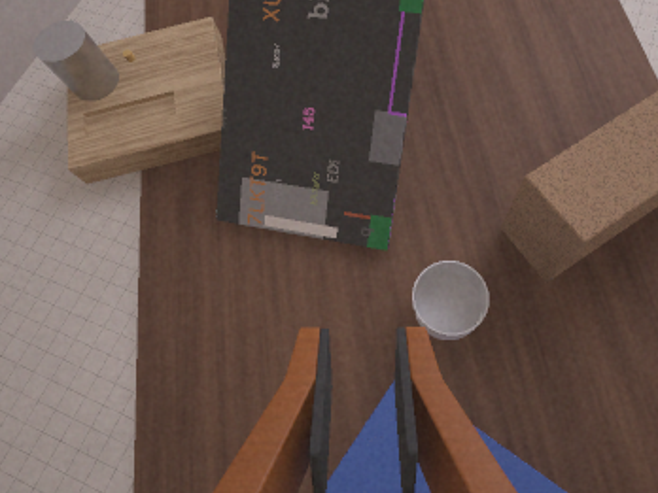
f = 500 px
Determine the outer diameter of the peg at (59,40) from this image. ~0.03 m
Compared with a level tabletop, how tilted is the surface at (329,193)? ~36 deg
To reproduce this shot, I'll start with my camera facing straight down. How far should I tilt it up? ~21 deg
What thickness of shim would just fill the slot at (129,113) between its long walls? ~0.02 m
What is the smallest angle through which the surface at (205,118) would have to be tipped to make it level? ~0 deg
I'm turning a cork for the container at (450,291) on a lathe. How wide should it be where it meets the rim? ~0.04 m
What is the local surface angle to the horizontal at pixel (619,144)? ~0 deg
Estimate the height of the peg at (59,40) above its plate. ~0.04 m
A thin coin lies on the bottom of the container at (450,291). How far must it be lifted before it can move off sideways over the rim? ~0.02 m
